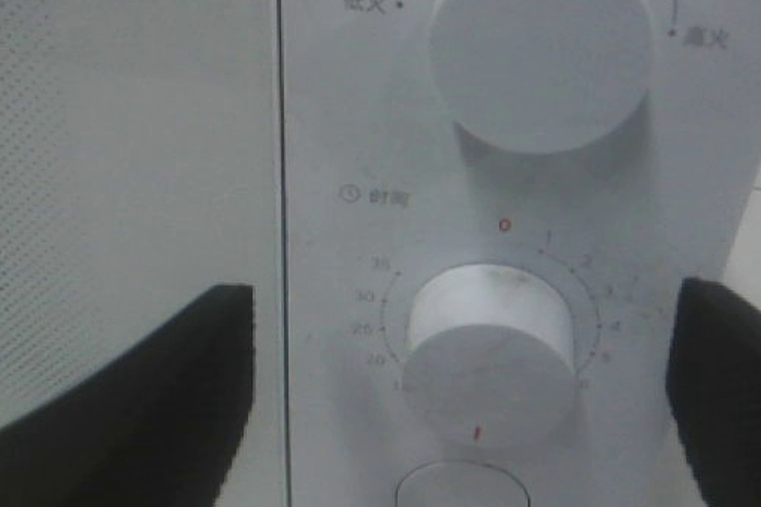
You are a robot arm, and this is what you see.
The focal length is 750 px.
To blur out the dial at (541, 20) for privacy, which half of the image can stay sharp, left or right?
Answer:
left
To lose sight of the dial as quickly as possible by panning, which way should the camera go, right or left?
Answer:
left
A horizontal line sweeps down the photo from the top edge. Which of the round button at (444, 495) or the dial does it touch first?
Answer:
the dial
